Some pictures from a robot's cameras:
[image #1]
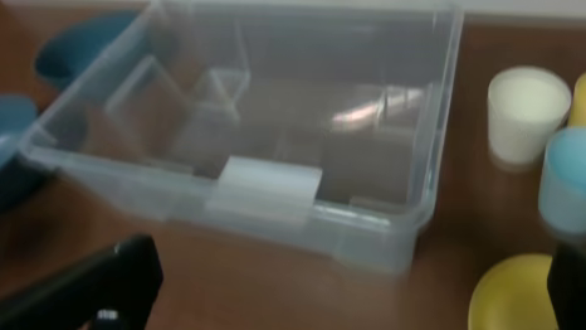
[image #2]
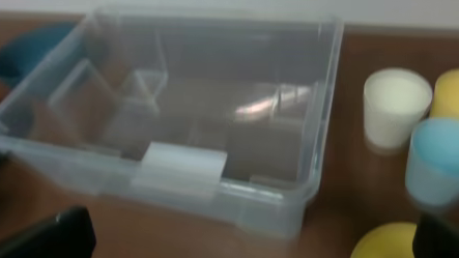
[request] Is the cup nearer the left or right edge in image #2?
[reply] right
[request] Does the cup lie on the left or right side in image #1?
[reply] right
